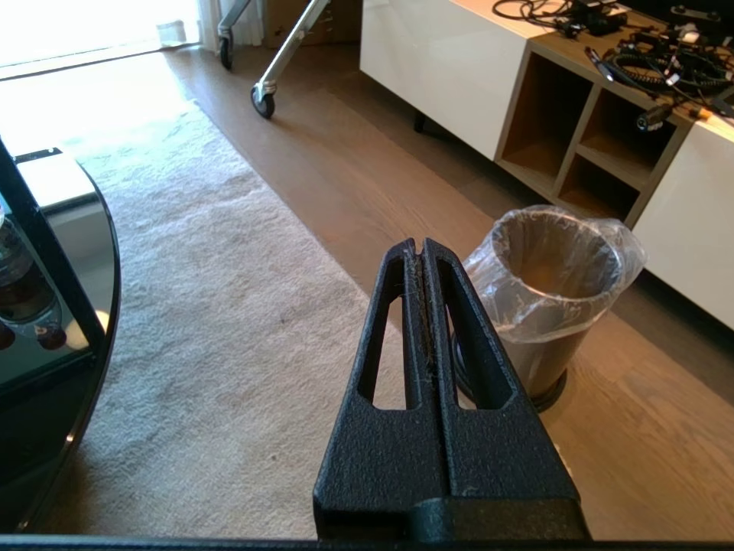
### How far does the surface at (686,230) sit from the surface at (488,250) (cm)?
46.1

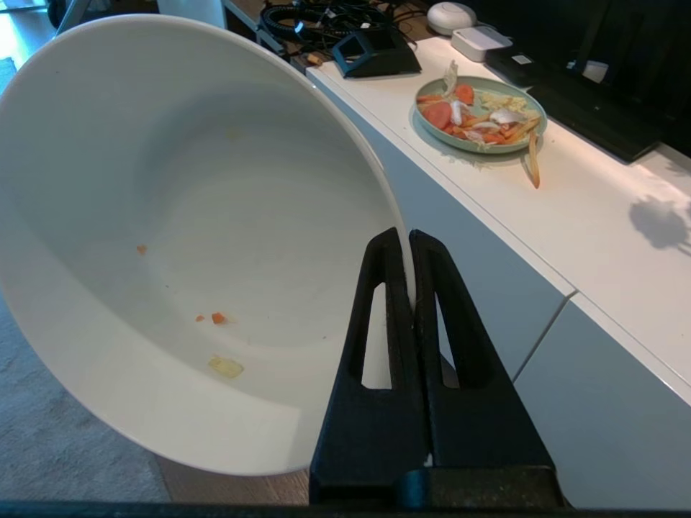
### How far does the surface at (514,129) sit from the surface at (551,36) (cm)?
32.3

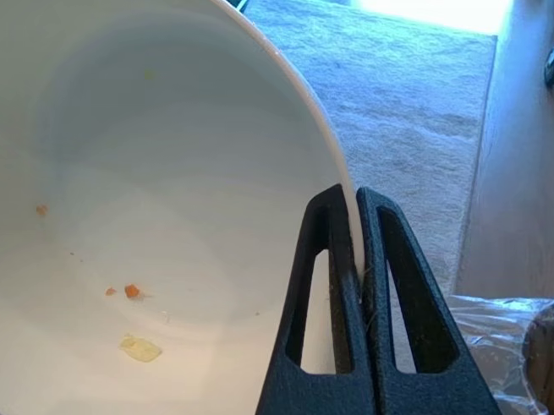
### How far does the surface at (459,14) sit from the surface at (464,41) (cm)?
16.5

